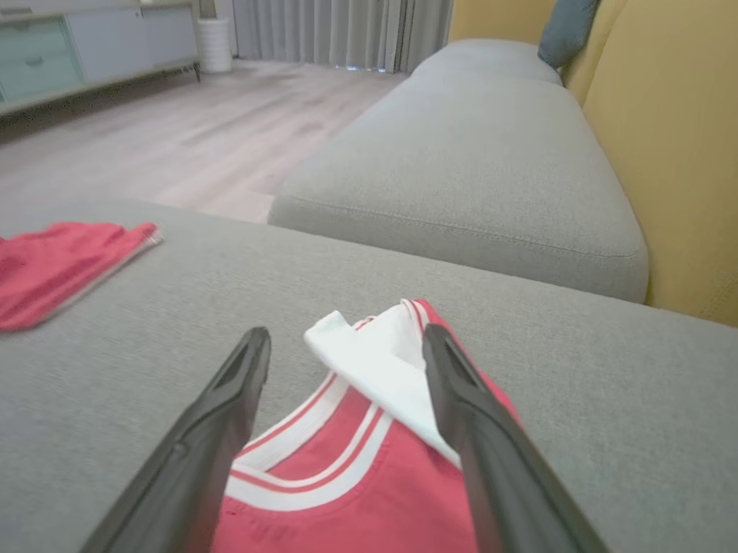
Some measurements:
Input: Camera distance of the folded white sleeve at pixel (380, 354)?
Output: about 22.0 cm
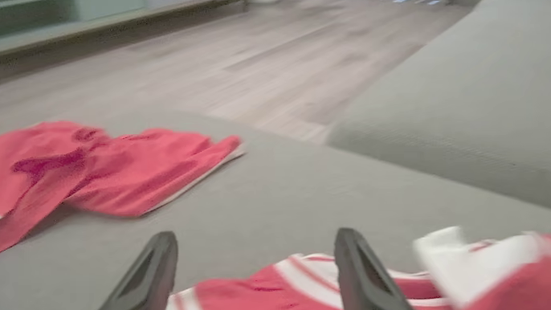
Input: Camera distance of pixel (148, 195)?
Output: about 33.4 cm
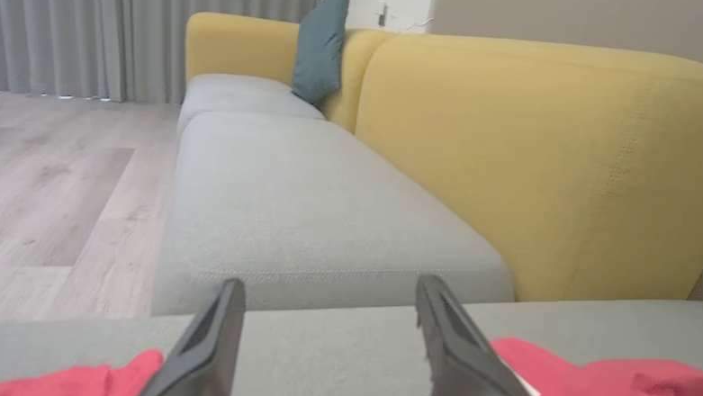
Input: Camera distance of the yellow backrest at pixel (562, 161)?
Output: about 70.8 cm
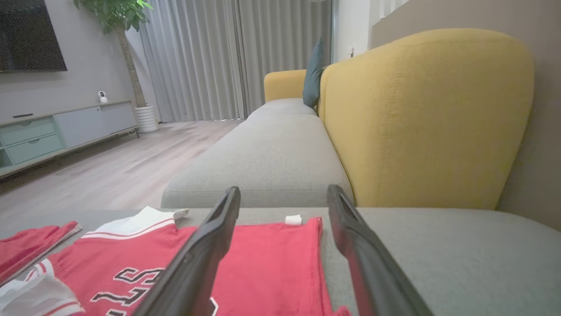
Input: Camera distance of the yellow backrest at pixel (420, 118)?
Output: about 41.1 cm
